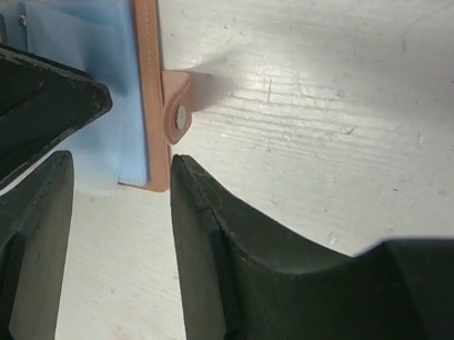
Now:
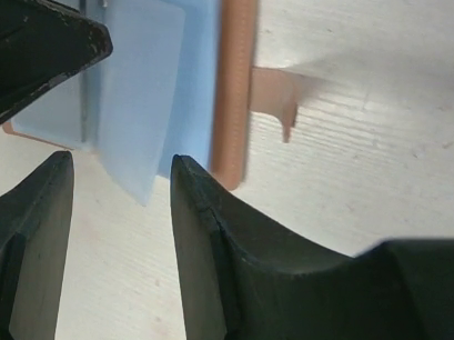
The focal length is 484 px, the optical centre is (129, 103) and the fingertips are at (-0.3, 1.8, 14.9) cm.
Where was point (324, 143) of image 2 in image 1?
[238, 139]
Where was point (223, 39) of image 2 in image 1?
[136, 47]
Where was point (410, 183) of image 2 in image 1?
[322, 172]
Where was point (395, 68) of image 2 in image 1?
[290, 58]
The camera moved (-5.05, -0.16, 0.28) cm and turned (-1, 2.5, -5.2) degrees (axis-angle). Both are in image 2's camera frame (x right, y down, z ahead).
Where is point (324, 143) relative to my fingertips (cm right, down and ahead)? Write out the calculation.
In image 1: (238, 139)
Lens distortion: small
With the camera's turn undone = (238, 139) rotated by (1, -2.5, 5.2) degrees = (213, 139)
Shift in x = 213 − 324 = -111 px
Pixels from centre = 213 − 129 = 84 px
Depth = (focal length × move right − pixels from centre × move ahead) ÷ shift = (484 × (-5.05) − 84 × 0.28) ÷ (-111) = (-2444.2 − 23.52) ÷ (-111) = -2467.72 ÷ (-111) = 22.2 cm
Right of the camera = (x − centre x) × depth ÷ focal length = (324 − 129) × 22.2 ÷ 484 = 8.9 cm
Down from the camera = (y − centre y) × depth ÷ focal length = (143 − 103) × 22.2 ÷ 484 = 1.8 cm
From the fingertips = (right, down, depth) − fingertips = (8.9, 1.8, 22.2) − (-0.3, 1.8, 14.9) = (9.2, 0.0, 7.3) cm
If I closed now, would that point be between the fingertips? no
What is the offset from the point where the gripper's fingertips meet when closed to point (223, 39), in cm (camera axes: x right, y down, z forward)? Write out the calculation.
In image 1: (136, 47)
Lens distortion: small
With the camera's turn undone = (136, 47) rotated by (1, -2.5, 5.2) degrees = (120, 38)
Shift in x = 120 − 223 = -103 px
Pixels from centre = 120 − 129 = -9 px
Depth = (focal length × move right − pixels from centre × move ahead) ÷ shift = (484 × (-5.05) − (-9) × 0.28) ÷ (-103) = (-2444.2 − (-2.52)) ÷ (-103) = -2441.68 ÷ (-103) = 23.7 cm
Right of the camera = (x − centre x) × depth ÷ focal length = (223 − 129) × 23.7 ÷ 484 = 4.6 cm
Down from the camera = (y − centre y) × depth ÷ focal length = (39 − 103) × 23.7 ÷ 484 = -3.1 cm
From the fingertips = (right, down, depth) − fingertips = (4.6, -3.1, 23.7) − (-0.3, 1.8, 14.9) = (4.9, -4.9, 8.8) cm
If I closed now, would that point be between the fingertips? no
